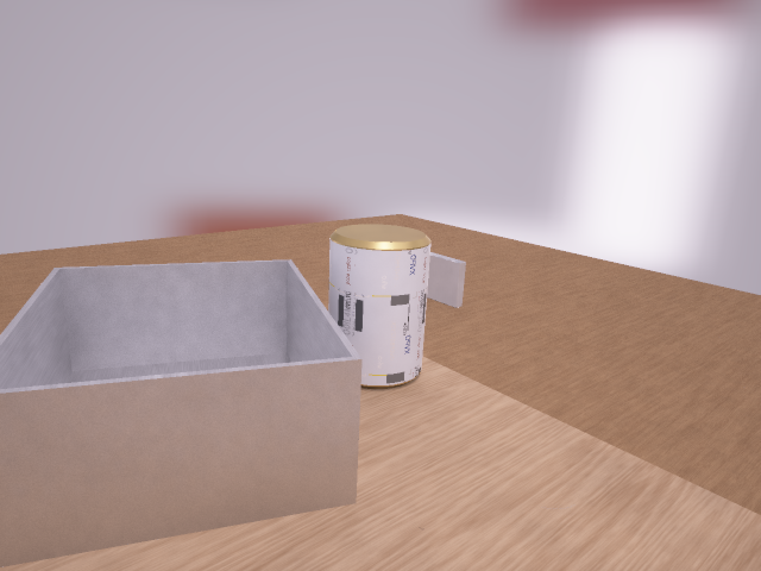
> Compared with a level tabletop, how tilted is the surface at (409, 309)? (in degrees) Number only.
90
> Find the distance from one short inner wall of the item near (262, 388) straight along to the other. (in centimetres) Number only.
18.5
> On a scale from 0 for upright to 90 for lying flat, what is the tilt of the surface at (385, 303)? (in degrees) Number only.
0
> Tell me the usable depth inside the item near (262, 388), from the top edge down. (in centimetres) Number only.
7.7
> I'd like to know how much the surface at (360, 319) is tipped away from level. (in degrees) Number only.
90
